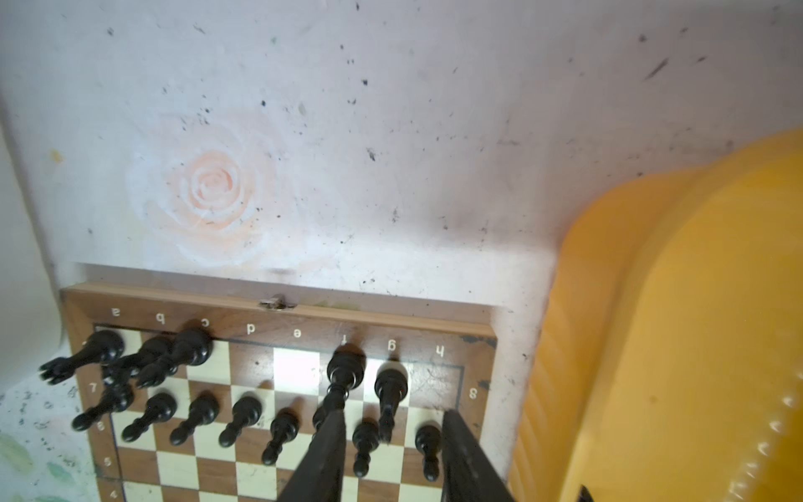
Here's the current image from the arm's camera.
<question>how far away is the black chessman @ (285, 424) from the gripper's fingertips in x, y and z? use cm and camera axes x right, y down, z forward, measuring from the fingertips.</question>
<answer>(-6.0, 3.4, 6.4)</answer>
